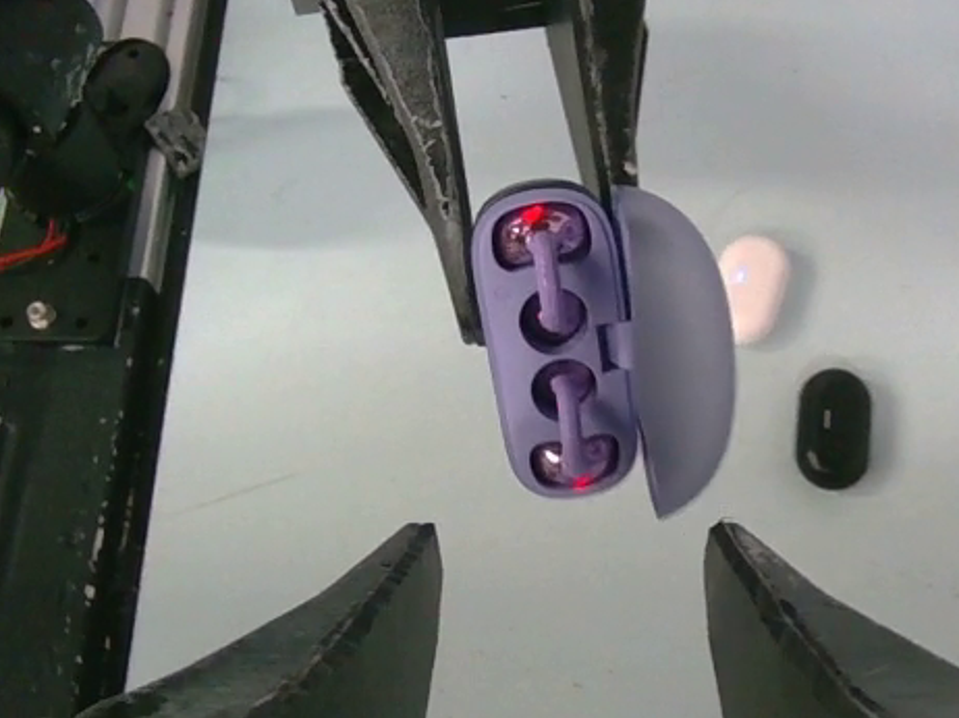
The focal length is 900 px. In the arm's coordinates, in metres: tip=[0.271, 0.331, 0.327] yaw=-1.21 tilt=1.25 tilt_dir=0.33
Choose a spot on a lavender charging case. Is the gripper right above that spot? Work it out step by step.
Lavender charging case: at (650, 341)
Where the gripper would land: (521, 699)
Offset right in the image ≈ 0.014 m
Offset up in the image ≈ 0.038 m
Image right, in the arm's axes = (cos(yaw), sin(yaw)) = (cos(-1.21), sin(-1.21)) = (0.353, -0.936)
Image up, in the arm's axes = (-sin(yaw), cos(yaw)) = (0.936, 0.353)
Move = offset right × image right + offset up × image up = 0.014 × (0.353, -0.936) + 0.038 × (0.936, 0.353) = (0.041, 0.000) m
New position = tip + move = (0.271, 0.331) + (0.041, 0.000) = (0.312, 0.331) m
Length of the move = √(0.041² + 0.000²) = 0.041 m
Lined up (within 0.02 m)? 0.041 ≥ 0.02, so no
